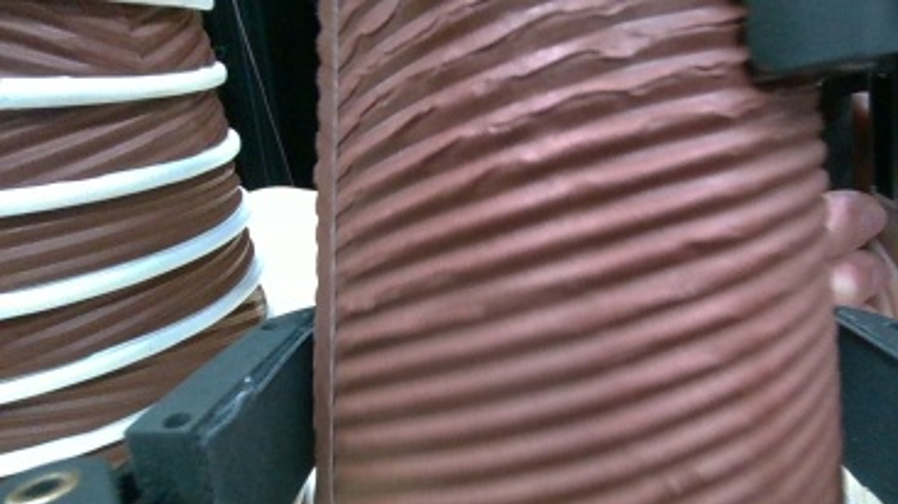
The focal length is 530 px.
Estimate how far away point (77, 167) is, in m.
0.085
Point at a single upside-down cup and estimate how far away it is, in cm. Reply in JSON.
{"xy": [576, 304], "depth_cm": 5.4}
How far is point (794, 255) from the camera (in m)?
0.060
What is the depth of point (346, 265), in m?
0.066
